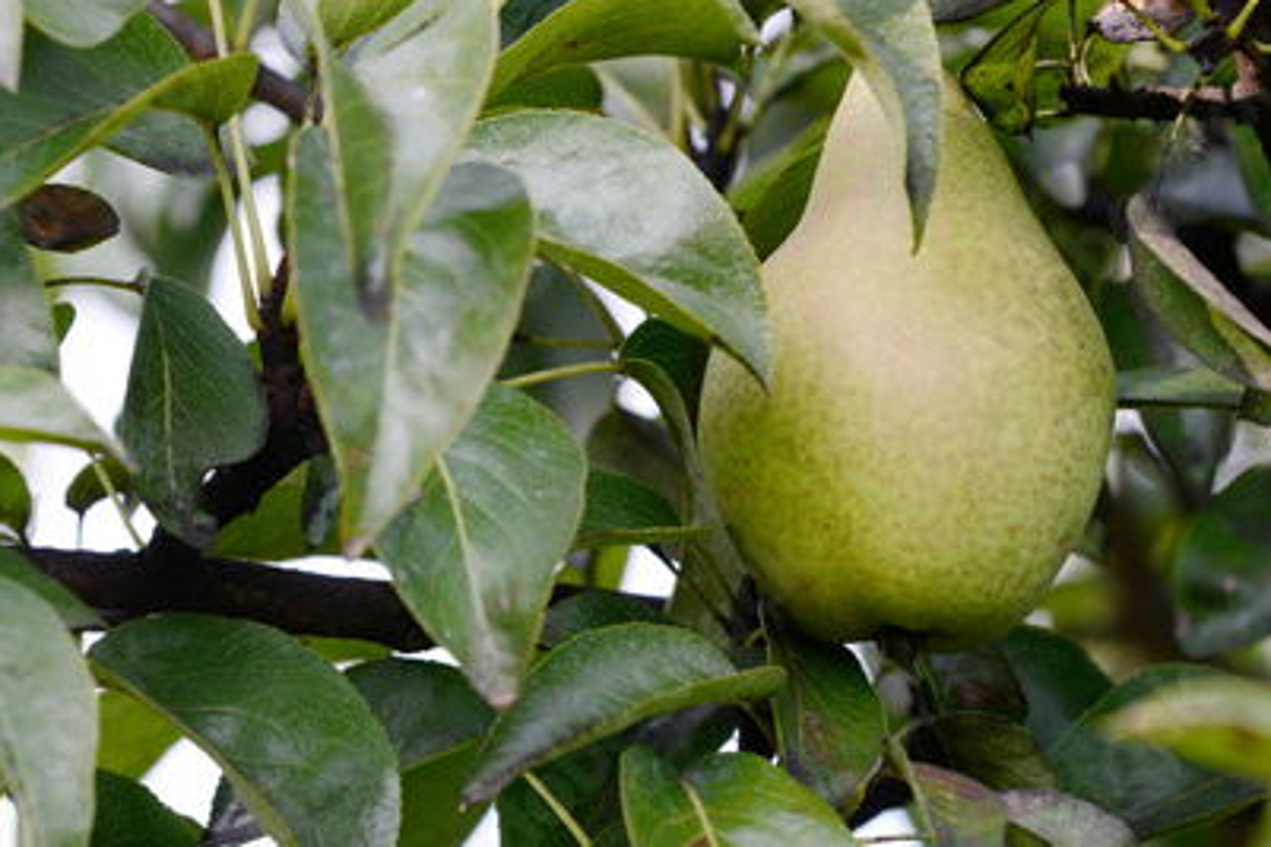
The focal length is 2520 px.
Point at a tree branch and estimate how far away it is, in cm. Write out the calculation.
Position in the image: (1152, 103)
Opposite edges: (1063, 99), (1240, 106)
Span in pixels = √((1240 − 1063)² + (106 − 99)²) = 177 px
Real span ≈ 3.7 cm
Depth = focal length × real span / span in pixels = 2520 × 3.7 / 177 = 52.7 cm
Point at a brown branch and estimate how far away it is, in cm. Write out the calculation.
Position in the image: (236, 594)
Opposite edges: (23, 553), (432, 642)
Span in pixels = √((432 − 23)² + (642 − 553)²) = 419 px
Real span ≈ 8.1 cm
Depth = focal length × real span / span in pixels = 2520 × 8.1 / 419 = 48.7 cm
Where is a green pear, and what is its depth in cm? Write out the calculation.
Position in the image: (911, 401)
Opposite edges: (898, 629), (949, 84)
Span in pixels = √((949 − 898)² + (629 − 84)²) = 547 px
Real span ≈ 9.8 cm
Depth = focal length × real span / span in pixels = 2520 × 9.8 / 547 = 45.1 cm
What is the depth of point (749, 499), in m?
0.459
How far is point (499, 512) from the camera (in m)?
0.400
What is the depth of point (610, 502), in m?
0.500
